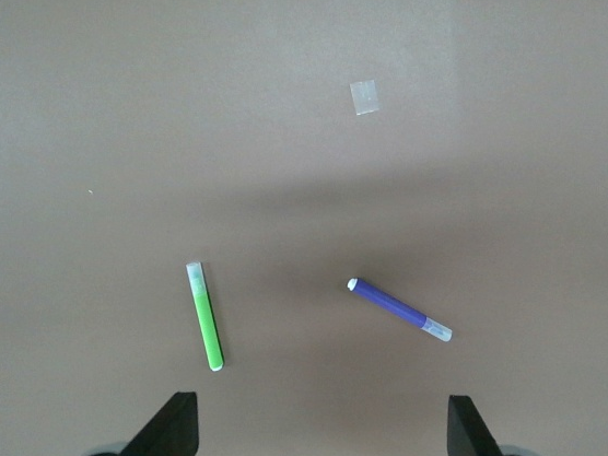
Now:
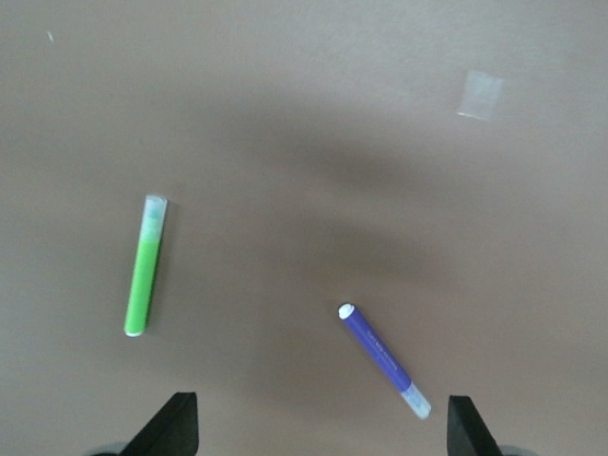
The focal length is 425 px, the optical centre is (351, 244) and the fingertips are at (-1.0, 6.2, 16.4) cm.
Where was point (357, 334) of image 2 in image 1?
[367, 296]
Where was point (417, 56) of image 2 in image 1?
[312, 92]
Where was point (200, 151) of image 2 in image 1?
[207, 219]
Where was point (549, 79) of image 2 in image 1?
[403, 64]
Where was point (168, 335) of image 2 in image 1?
[241, 358]
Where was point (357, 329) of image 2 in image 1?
[365, 293]
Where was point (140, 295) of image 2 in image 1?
[210, 337]
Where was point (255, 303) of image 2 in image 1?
[289, 307]
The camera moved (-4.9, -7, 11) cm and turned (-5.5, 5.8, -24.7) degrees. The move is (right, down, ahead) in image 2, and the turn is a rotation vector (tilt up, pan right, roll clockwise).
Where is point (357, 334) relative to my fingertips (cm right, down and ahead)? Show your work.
Same point in image 1: (367, 296)
Lens distortion: small
With the camera's turn undone = (367, 296) rotated by (5.5, -5.8, 24.7) degrees = (311, 249)
Disparity in y = 249 - 334 = -85 px
Pixels from centre = 249 - 244 = 5 px
Depth = (focal length * move down - pixels from centre * move ahead) / disparity = (425 * (-7) - 5 * 11) / (-85) = (-2975 - 55) / (-85) = -3030 / (-85) = 35.6 cm
Right of the camera = (x - centre x) * depth / focal length = (357 - 351) * 35.6 / 425 = 0.5 cm
Down from the camera = (y - centre y) * depth / focal length = (334 - 244) * 35.6 / 425 = 7.5 cm
Offset = (right, down, depth) - fingertips = (0.5, 7.5, 35.6) - (-1.0, 6.2, 16.4) = (1.5, 1.3, 19.2) cm
Is that point where the fingertips would close? no
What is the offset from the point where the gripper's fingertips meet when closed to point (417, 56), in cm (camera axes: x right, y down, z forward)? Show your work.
Same point in image 1: (312, 92)
Lens distortion: small
With the camera's turn undone = (312, 92) rotated by (5.5, -5.8, 24.7) degrees = (347, 32)
Disparity in x = 347 - 417 = -70 px
Pixels from centre = 347 - 351 = -4 px
Depth = (focal length * move right - pixels from centre * move ahead) / disparity = (425 * (-4.9) - (-4) * 11) / (-70) = (-2082.5 - (-44)) / (-70) = -2038.5 / (-70) = 29.1 cm
Right of the camera ~ 4.6 cm
Down from the camera ~ -13.0 cm
Offset = (right, down, depth) - fingertips = (4.6, -13.0, 29.1) - (-1.0, 6.2, 16.4) = (5.6, -19.2, 12.7) cm
Is that point where the fingertips would close? no
